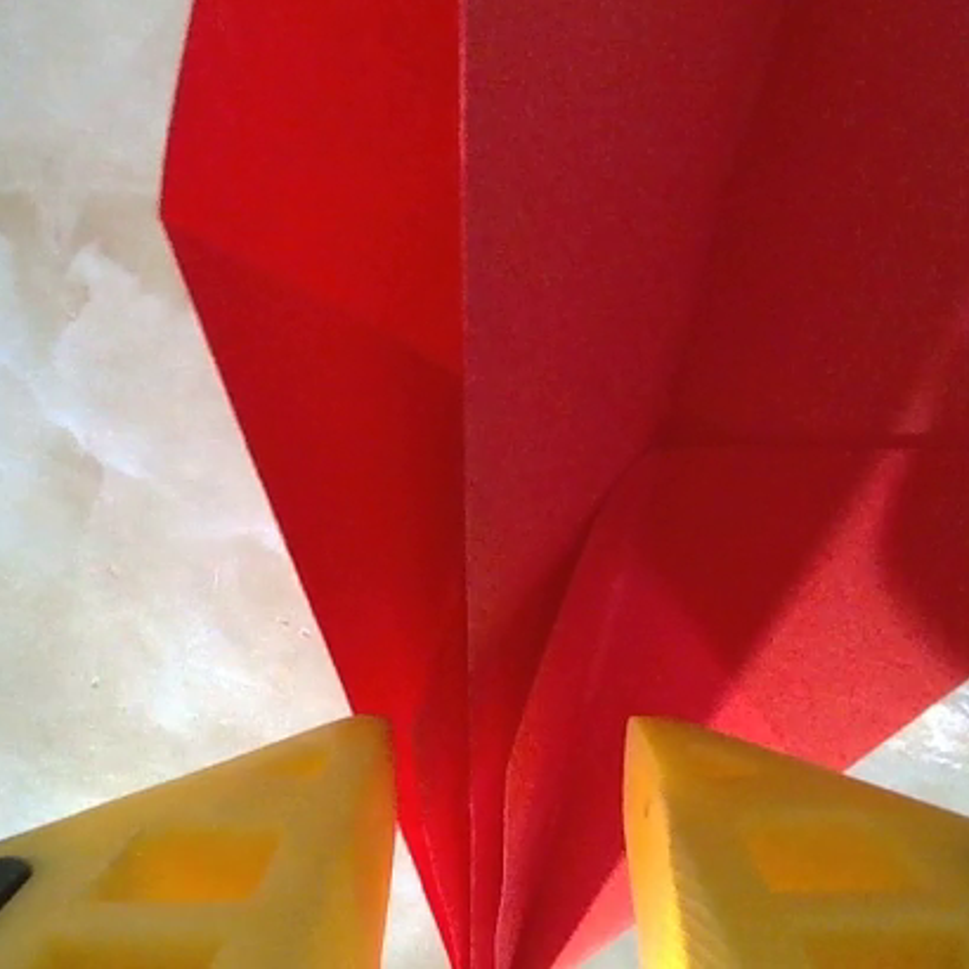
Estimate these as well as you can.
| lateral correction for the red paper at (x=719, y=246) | right |
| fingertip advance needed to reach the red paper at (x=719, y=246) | 1.1 inches |
